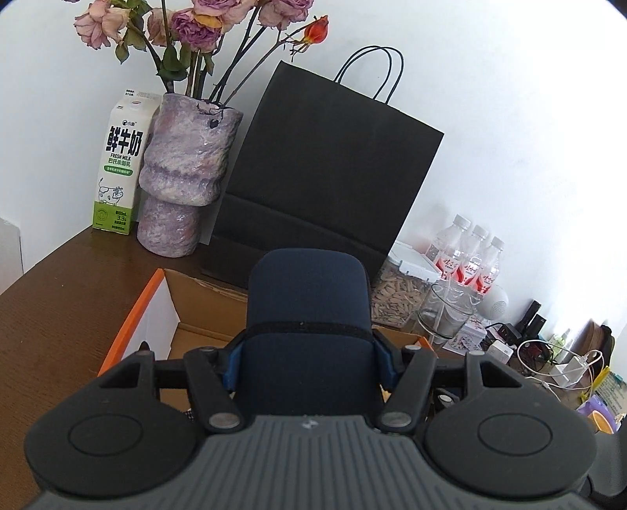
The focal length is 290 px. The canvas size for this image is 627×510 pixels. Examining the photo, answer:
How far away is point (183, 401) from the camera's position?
227mm

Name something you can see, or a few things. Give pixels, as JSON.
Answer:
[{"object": "navy glasses case", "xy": [310, 306]}]

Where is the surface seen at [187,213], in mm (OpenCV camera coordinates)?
(-187, -74, 409)

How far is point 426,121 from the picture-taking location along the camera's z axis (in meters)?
0.457

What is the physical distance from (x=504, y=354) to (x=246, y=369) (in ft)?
2.043

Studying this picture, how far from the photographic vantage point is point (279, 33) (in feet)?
1.166

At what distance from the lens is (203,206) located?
405mm

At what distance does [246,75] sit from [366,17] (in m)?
0.240

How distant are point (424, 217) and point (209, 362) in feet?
1.720

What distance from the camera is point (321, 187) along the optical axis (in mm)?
393

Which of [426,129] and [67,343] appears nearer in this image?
[67,343]

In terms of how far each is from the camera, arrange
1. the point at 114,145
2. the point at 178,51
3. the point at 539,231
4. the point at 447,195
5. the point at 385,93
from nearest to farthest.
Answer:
the point at 178,51 → the point at 114,145 → the point at 385,93 → the point at 447,195 → the point at 539,231

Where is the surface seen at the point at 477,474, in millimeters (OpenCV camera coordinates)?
(31, 39, 37)

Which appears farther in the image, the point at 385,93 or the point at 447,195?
the point at 447,195

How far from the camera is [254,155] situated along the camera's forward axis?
36.9 centimetres

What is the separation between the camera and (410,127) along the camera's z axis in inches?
14.12

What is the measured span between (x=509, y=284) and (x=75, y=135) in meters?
1.057

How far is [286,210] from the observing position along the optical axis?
0.404 metres
